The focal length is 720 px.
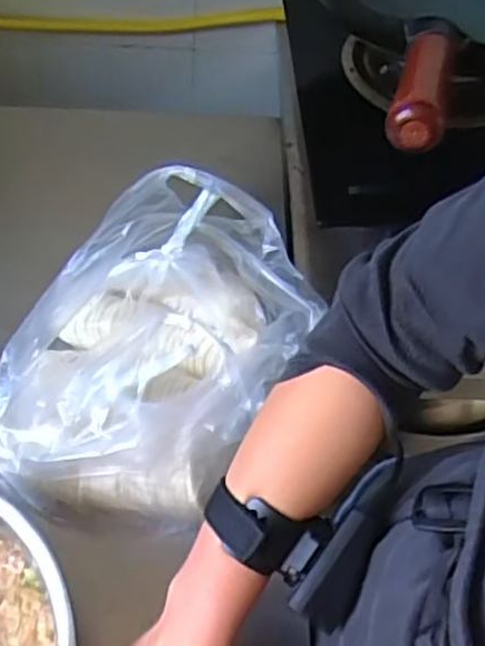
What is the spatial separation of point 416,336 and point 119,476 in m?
0.255

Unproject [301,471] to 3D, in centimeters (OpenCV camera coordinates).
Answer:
(3.2, 8.2, 40.7)

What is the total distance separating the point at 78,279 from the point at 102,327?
0.068m

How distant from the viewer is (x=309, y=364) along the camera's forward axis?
40.4 cm

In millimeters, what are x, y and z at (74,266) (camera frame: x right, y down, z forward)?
(-133, -45, 559)

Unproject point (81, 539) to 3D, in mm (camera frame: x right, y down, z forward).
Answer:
(-125, 167, 560)

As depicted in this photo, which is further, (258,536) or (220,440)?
(220,440)

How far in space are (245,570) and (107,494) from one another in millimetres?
162

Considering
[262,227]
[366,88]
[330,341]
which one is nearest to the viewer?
[330,341]

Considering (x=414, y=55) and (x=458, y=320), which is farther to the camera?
(x=414, y=55)

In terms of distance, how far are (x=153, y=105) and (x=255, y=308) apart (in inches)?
29.01

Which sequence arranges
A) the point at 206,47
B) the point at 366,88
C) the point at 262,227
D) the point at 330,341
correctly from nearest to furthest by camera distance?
the point at 330,341 → the point at 262,227 → the point at 366,88 → the point at 206,47

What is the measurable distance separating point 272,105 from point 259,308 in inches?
28.52

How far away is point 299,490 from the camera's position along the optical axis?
40.9 cm

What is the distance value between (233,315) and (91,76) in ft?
2.362

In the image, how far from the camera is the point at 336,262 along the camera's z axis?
2.748 ft

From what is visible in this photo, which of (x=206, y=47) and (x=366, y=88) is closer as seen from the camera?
(x=366, y=88)

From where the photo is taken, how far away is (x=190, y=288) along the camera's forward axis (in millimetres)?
601

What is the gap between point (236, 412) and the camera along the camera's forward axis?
1.722 ft

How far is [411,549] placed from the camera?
400 mm

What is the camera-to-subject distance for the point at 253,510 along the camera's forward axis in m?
0.409

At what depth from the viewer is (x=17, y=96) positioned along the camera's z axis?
3.928 feet

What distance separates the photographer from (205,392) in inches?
20.51
